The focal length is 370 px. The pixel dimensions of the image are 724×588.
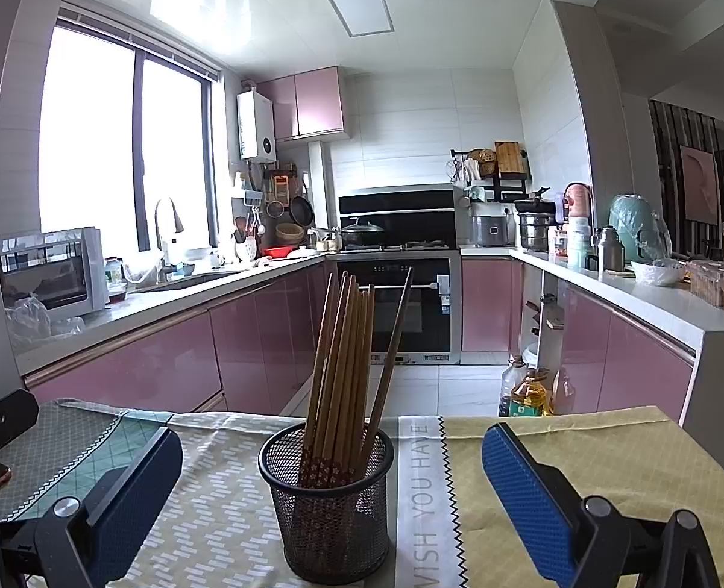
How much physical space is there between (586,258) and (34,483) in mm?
1610

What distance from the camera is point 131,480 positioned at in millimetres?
70

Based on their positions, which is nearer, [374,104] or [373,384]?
[373,384]

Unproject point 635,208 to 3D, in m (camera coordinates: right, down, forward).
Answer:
(1.164, -0.390, 1.225)

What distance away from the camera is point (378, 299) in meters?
2.452

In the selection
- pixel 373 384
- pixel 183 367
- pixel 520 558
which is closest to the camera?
pixel 520 558

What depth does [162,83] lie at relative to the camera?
172.6cm

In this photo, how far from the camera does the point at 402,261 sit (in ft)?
7.778

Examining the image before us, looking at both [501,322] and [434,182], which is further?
[434,182]

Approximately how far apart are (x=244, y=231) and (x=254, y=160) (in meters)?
0.588

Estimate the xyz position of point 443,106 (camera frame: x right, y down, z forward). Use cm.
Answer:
(66.1, -148.1, 261.5)

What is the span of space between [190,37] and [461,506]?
2.468 meters

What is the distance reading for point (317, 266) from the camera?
2382 millimetres

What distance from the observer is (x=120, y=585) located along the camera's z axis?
166 mm

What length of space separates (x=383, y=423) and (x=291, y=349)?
5.074ft

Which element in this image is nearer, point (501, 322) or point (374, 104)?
point (501, 322)

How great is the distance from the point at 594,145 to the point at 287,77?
7.326 feet

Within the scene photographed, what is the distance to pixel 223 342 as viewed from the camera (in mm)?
1254

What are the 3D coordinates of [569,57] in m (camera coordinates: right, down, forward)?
(1.043, -1.185, 1.339)

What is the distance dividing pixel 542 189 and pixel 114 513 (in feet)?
7.189

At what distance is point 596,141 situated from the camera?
55.26 inches

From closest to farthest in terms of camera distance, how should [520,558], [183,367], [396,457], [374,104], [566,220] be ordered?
[520,558] < [396,457] < [183,367] < [566,220] < [374,104]

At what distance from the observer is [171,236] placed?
1609 millimetres
